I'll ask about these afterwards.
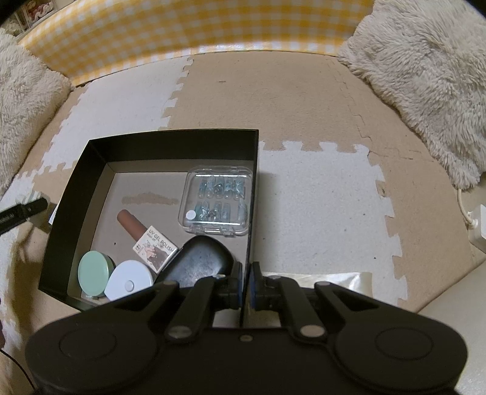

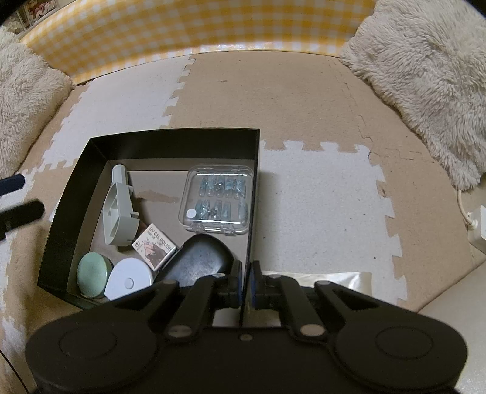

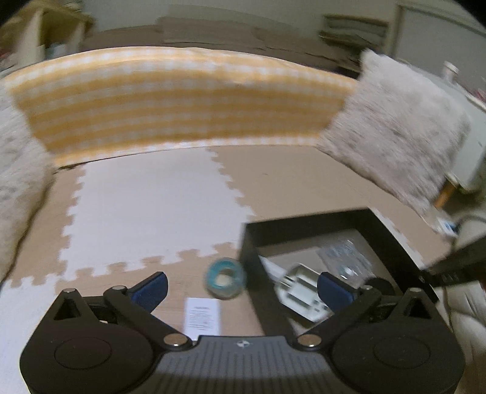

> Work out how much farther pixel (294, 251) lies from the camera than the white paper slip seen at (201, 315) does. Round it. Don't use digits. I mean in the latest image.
Ten centimetres
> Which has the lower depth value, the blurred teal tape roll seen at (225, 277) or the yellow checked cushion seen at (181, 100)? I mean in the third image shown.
The blurred teal tape roll
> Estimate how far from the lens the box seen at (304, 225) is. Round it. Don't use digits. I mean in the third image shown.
Twenty-seven centimetres
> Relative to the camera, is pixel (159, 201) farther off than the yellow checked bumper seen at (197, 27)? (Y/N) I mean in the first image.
N
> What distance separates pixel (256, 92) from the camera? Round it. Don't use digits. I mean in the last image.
Forty-two centimetres
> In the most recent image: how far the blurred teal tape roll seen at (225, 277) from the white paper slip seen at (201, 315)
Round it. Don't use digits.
Seven centimetres
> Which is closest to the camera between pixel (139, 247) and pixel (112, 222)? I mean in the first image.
Pixel (139, 247)
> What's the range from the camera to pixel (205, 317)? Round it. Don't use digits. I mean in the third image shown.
Twenty centimetres
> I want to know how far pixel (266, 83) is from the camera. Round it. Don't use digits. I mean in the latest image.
Forty-one centimetres
